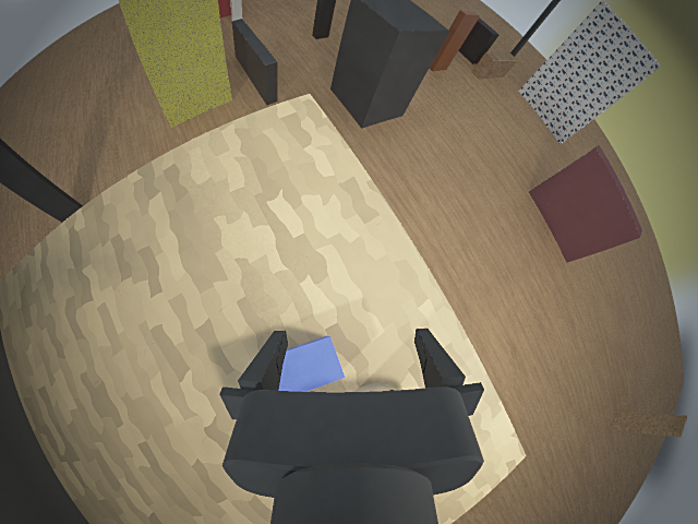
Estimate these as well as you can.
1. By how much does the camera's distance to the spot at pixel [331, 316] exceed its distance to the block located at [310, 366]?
5.7 cm
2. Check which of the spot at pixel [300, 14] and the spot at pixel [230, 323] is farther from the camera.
the spot at pixel [300, 14]
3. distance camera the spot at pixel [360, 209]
39.4 cm
